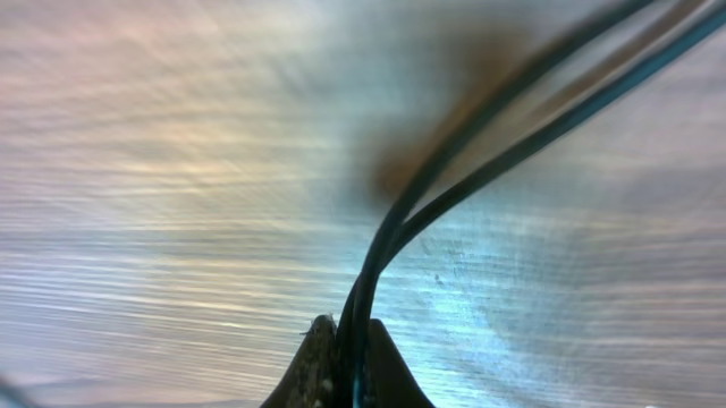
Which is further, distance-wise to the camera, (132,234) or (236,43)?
(132,234)

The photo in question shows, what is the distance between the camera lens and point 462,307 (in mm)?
122

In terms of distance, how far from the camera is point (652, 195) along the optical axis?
95mm

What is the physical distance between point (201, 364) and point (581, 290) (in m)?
0.16

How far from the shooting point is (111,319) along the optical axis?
16.6cm

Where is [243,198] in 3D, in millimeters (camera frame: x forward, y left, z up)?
(123, 39, 1)

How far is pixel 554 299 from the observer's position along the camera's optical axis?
0.373ft

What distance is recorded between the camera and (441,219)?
0.363ft

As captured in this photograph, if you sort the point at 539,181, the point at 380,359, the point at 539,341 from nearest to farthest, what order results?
the point at 380,359 → the point at 539,181 → the point at 539,341

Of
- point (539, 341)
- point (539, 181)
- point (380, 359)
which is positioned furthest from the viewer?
point (539, 341)

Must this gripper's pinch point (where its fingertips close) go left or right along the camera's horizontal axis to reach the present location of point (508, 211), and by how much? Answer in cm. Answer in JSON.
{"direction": "right", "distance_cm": 4.3}

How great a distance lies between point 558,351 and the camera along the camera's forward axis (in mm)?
121

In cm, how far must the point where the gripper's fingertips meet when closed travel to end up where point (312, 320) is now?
4.9

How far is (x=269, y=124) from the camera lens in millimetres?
110

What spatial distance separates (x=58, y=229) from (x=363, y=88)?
0.14 metres

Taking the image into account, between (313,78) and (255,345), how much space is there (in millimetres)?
111

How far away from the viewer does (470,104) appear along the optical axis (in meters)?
0.10

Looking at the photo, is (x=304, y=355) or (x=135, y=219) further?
(x=135, y=219)

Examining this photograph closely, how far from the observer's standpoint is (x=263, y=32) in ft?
0.33

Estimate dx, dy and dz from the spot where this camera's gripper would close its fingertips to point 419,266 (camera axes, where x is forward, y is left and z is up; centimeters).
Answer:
(2.5, -1.9, 1.4)

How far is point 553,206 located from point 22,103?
17.6 cm

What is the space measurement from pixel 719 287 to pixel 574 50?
0.08 m

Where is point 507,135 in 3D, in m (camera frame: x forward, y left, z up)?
(0.097, -0.039, 0.018)

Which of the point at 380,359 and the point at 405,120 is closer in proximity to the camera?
the point at 380,359

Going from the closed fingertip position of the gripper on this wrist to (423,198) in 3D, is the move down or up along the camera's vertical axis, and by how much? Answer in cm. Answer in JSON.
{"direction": "up", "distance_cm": 3.6}

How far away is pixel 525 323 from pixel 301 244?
0.08 meters

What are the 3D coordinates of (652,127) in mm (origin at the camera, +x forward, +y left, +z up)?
(88, -71, 18)
